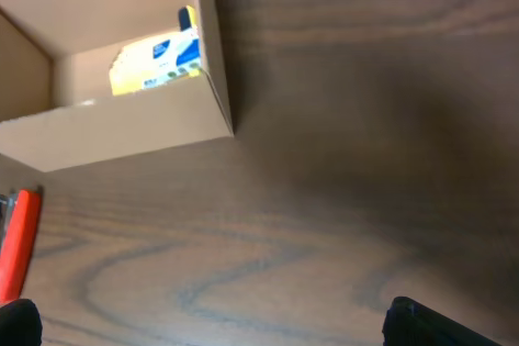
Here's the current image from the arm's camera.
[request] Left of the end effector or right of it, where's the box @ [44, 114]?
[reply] left
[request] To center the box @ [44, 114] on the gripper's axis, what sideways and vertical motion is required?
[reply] left by 11.2cm; up by 2.2cm
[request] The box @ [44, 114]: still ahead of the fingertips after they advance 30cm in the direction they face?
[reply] no
